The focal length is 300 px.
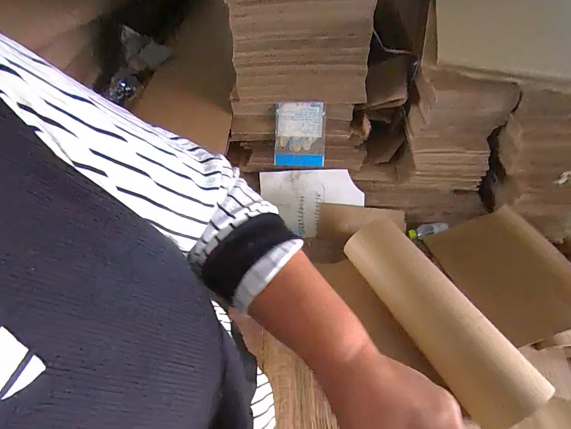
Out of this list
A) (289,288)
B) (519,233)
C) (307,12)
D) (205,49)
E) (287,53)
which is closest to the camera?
(289,288)

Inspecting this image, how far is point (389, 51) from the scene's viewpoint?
794 mm

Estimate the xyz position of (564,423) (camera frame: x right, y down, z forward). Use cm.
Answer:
(56.0, 42.0, 60.6)

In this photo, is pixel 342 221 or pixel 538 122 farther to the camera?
pixel 342 221

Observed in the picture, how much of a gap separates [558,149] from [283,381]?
2.754 feet

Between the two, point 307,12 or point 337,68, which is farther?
point 337,68

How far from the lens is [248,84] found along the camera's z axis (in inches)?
30.17

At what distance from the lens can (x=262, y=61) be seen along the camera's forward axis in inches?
27.47

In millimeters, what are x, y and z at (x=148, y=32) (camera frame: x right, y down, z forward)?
(-429, -570, 948)

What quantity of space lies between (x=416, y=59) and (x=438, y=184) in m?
0.34

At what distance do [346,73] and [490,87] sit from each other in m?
0.32

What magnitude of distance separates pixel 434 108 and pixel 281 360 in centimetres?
70.3

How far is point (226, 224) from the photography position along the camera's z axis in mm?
268

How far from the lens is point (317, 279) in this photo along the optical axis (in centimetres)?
25.5

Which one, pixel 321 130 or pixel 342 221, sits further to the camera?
pixel 342 221

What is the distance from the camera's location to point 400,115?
0.83m

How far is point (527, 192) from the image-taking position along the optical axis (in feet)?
2.70

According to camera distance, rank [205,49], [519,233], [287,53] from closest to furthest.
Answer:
[287,53] < [519,233] < [205,49]

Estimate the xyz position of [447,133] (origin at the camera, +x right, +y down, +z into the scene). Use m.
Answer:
(0.422, -0.211, 0.788)

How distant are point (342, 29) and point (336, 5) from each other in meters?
0.06

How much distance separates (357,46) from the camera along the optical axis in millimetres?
694

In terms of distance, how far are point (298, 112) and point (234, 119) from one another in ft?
0.63

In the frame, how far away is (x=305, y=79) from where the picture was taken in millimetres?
757
